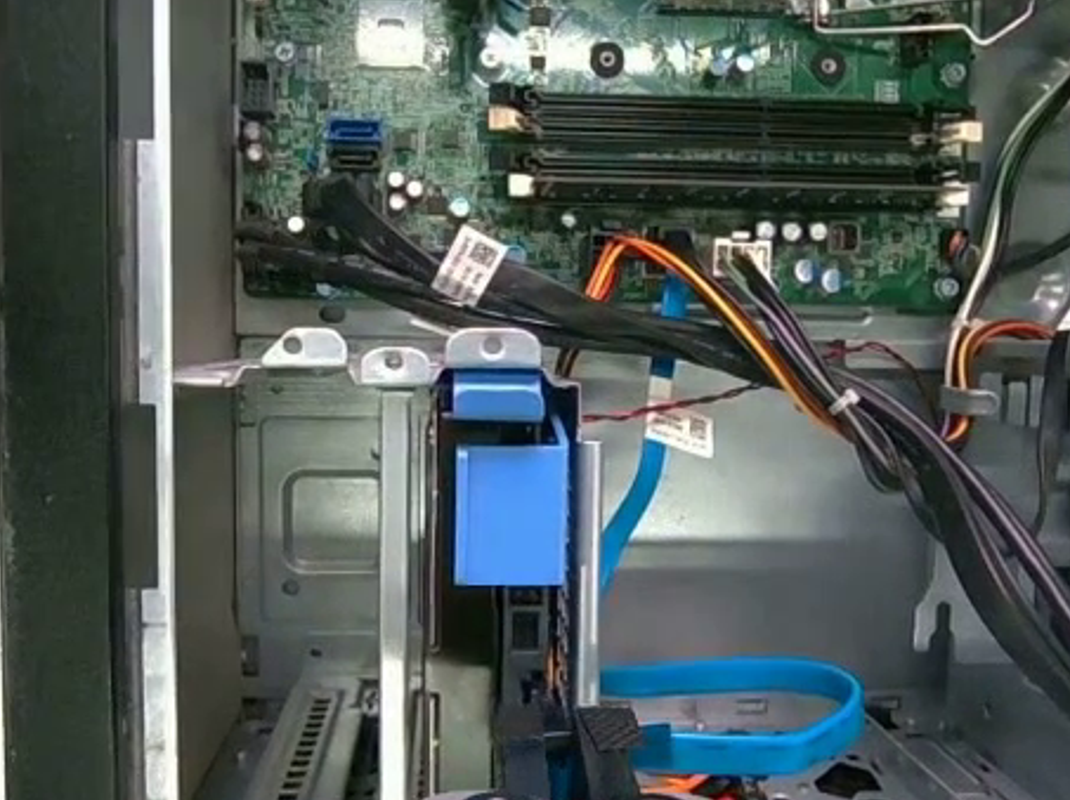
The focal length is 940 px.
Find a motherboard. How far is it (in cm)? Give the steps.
Location: (530, 22)
Edges: (242, 61), (969, 61)
Size in the image = 969 - 242 = 727 px
True size ≈ 24.4 cm
Depth = focal length × true size / size in the image = 940 × 24.4 / 727 = 31.5 cm
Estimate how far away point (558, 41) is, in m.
0.310
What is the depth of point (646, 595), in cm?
34.1
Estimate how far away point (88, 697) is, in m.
0.156
